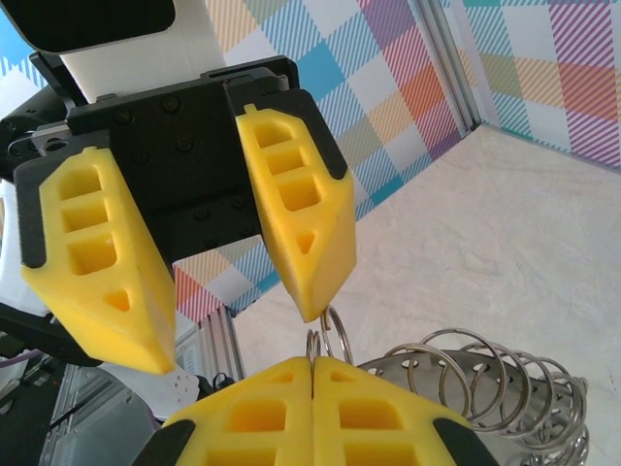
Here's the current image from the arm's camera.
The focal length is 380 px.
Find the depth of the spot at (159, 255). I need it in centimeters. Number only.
13
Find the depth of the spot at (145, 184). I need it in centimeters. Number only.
14
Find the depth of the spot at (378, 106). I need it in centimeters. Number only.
80
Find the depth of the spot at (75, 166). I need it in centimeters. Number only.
10
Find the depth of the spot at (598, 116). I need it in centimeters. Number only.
57
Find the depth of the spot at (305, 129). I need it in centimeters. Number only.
11
